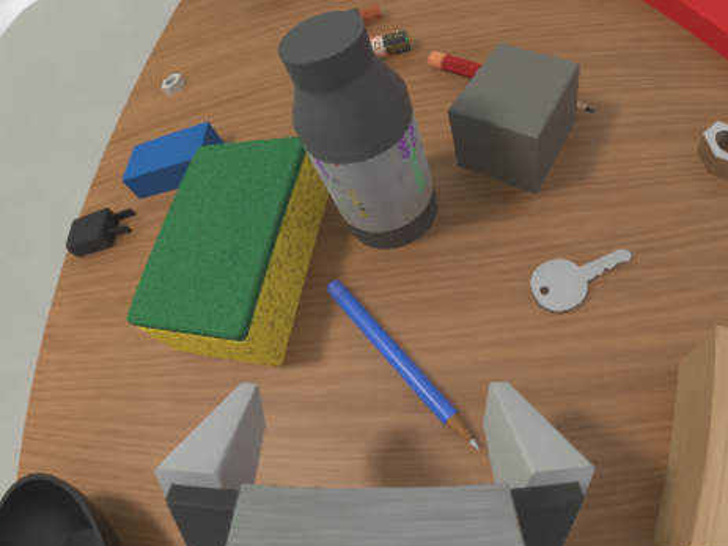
Question: How far forward, along the gripper's axis, is the bottle from the tips of the jaws?
Answer: 5.2 centimetres

Question: Tell me whether the block at (514, 115) is left or right of the end effector.
Answer: right

Question: Must the end effector translate rightward to align with the pen at (400, 361)? Reply YES or NO.
Answer: YES

Question: Is the key on the gripper's line, within 4 centimetres? Reply YES or NO.
Answer: NO

Question: Is the gripper pointing at the surface at (500, 285) tightly enough, meaning within 3 centimetres? Reply YES or NO.
Answer: NO

